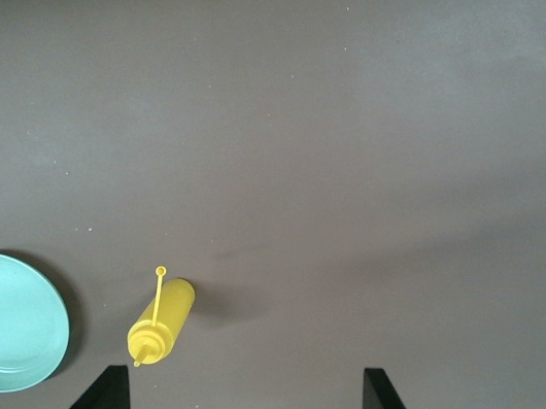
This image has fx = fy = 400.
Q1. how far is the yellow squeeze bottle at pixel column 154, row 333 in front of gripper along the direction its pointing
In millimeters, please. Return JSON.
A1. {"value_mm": 226}

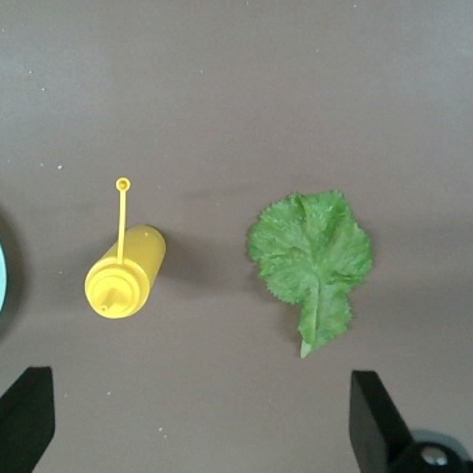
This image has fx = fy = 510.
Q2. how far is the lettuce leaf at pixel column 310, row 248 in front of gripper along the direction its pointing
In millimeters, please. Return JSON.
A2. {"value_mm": 333}

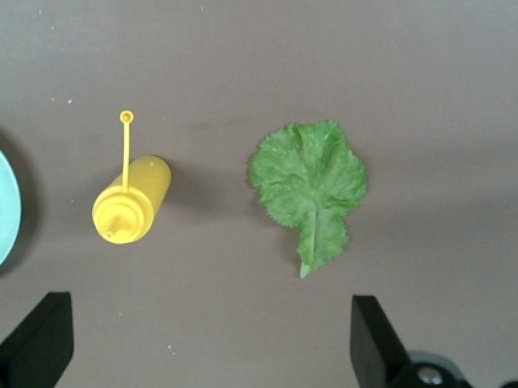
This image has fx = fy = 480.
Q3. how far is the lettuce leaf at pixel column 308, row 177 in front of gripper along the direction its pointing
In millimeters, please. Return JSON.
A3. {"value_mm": 333}

